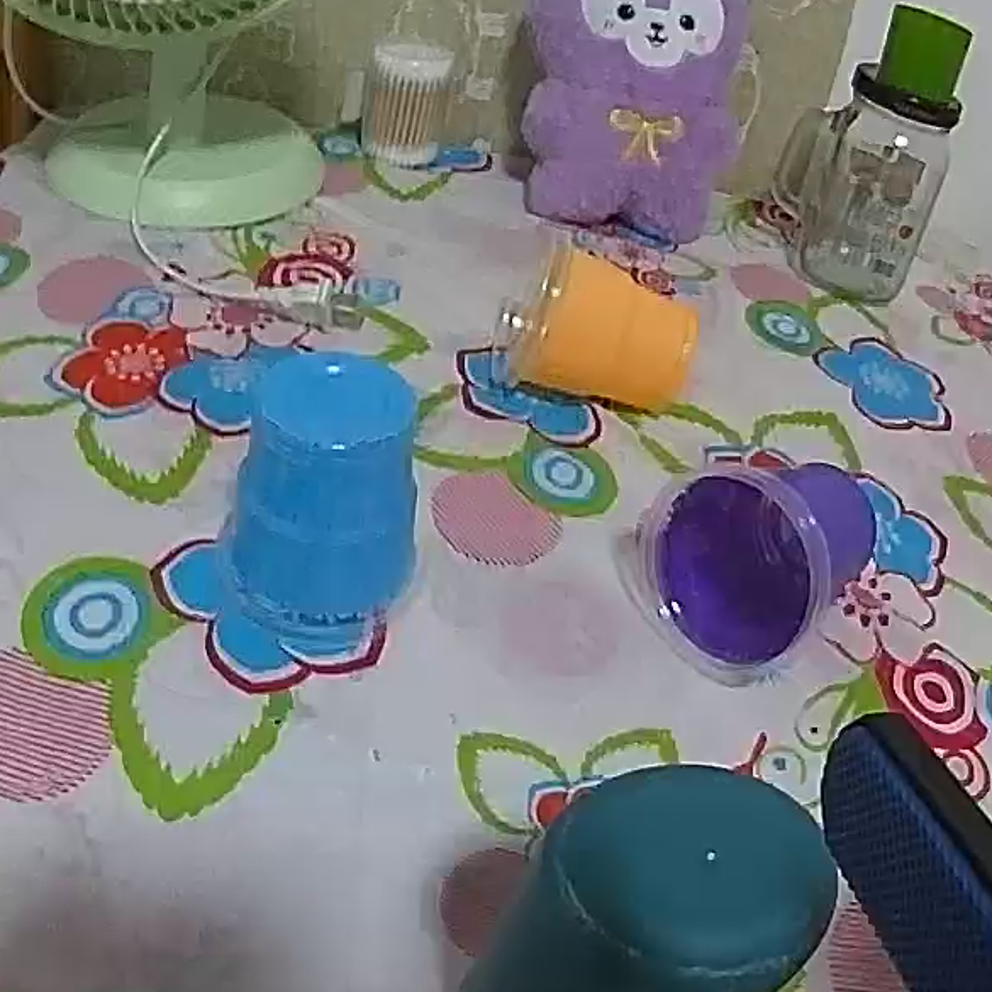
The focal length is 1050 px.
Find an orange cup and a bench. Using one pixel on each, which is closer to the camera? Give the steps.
Orange cup: at (604, 326), depth ≈ 45.0 cm
Bench: at (70, 852), depth ≈ 27.4 cm
Depths: 27.4 < 45.0
Closer: bench
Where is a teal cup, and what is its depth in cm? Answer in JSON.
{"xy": [638, 936], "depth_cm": 16.8}
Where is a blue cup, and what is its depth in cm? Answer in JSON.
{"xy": [324, 512], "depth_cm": 32.9}
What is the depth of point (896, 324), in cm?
60.2
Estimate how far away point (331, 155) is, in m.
0.686
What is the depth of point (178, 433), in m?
0.433
